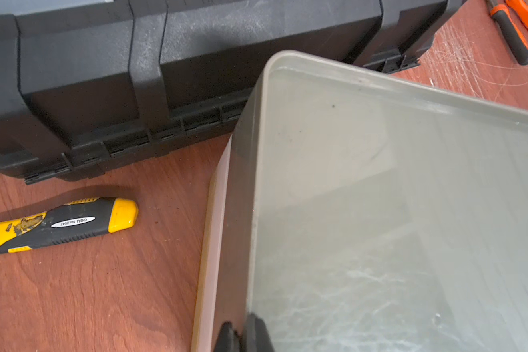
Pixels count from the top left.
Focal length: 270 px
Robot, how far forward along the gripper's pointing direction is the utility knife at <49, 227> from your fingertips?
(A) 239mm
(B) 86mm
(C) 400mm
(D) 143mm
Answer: D
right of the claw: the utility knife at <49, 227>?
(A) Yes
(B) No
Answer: B
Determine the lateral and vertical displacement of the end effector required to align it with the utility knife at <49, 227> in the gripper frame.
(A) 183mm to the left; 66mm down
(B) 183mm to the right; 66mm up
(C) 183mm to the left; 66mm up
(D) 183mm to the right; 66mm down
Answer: A
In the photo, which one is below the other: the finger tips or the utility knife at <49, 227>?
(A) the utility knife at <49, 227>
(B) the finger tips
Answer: B
